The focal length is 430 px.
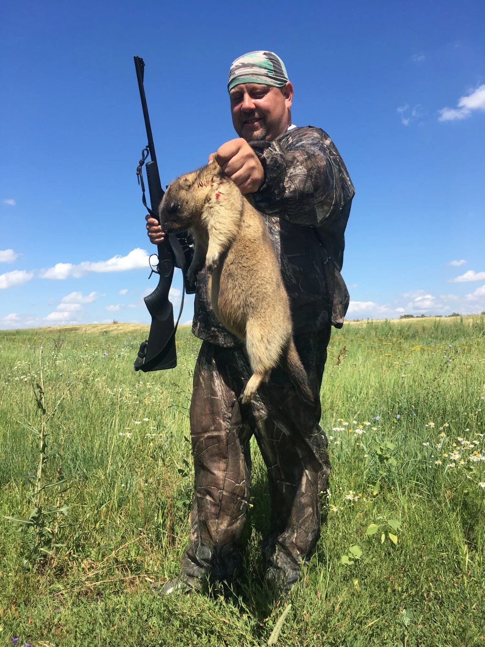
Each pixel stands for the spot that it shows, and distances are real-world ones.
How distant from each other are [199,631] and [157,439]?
213 centimetres

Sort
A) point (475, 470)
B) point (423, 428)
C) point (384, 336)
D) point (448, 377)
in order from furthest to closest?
point (384, 336) > point (448, 377) > point (423, 428) > point (475, 470)

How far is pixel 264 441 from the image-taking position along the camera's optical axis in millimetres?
3023

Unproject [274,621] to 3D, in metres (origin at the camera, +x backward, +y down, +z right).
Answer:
(-2.69, 1.85, 0.20)

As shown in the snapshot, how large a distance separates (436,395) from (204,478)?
3.93 meters

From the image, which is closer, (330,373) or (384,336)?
(330,373)

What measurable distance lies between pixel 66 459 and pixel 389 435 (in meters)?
3.48

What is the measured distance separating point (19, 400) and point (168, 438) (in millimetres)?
2834

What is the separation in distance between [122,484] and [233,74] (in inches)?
133

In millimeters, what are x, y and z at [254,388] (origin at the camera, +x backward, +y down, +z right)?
(-2094, 313, 57)

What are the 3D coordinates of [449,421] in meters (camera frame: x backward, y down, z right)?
(-5.21, 1.18, 2.49)

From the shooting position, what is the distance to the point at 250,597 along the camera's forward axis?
2914 millimetres

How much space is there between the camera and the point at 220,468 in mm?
2979

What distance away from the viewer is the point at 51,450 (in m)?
4.25

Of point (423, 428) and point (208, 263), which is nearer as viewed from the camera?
point (208, 263)

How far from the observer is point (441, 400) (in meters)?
5.64

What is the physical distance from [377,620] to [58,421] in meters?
3.10

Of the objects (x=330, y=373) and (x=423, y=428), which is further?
(x=330, y=373)

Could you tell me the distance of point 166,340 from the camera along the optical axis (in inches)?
133

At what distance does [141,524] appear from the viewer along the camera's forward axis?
3561 millimetres

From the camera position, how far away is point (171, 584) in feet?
9.69

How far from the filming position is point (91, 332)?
2698 centimetres

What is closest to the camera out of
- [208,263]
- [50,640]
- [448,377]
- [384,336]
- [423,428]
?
[208,263]
